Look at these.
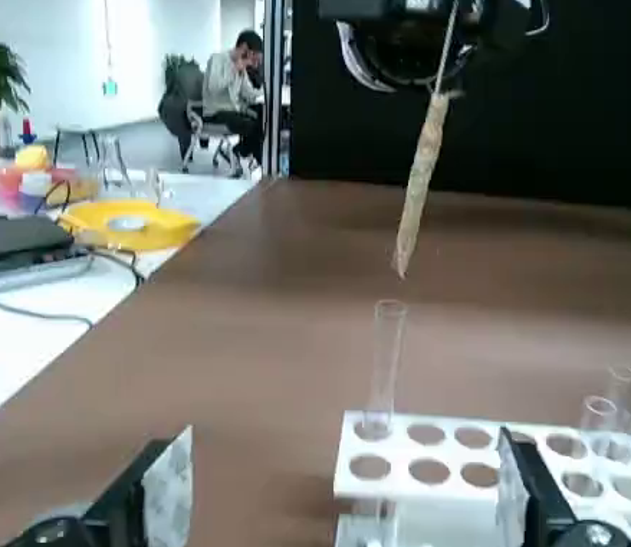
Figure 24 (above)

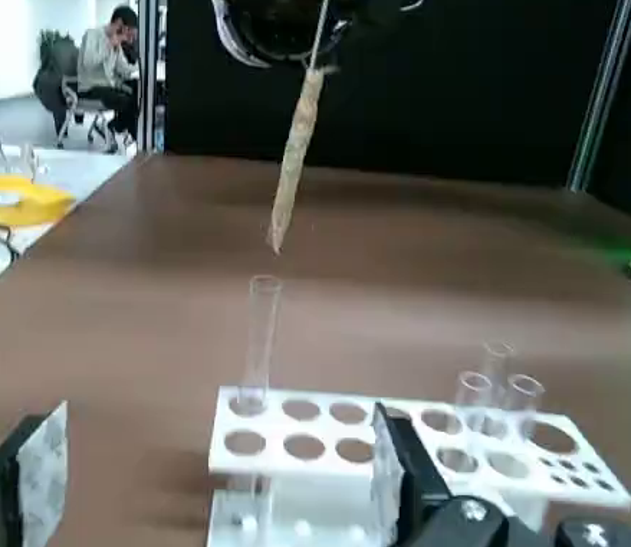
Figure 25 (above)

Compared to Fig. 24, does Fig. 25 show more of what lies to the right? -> yes
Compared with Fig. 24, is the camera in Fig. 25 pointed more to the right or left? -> right
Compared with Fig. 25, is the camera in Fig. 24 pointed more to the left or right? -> left
